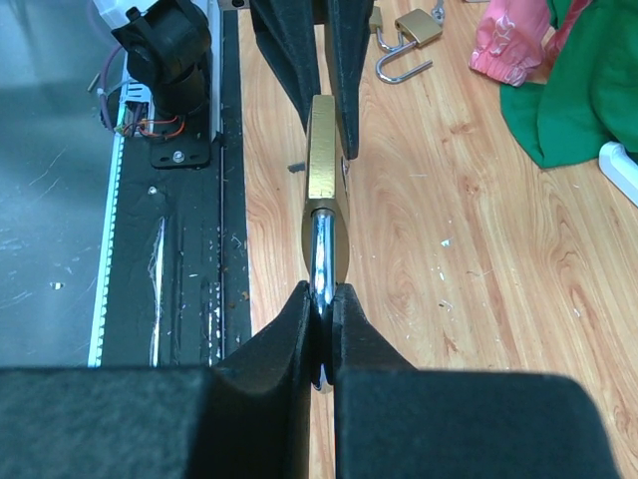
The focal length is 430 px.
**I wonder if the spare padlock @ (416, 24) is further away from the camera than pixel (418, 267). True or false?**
True

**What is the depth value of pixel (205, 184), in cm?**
52.0 centimeters from the camera.

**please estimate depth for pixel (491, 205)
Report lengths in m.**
It's roughly 0.505 meters from the lens.

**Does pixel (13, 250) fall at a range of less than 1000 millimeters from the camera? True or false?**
True

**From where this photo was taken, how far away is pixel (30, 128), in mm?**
Maybe 555 millimeters.

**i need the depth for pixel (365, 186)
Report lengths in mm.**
Close to 518 millimeters.

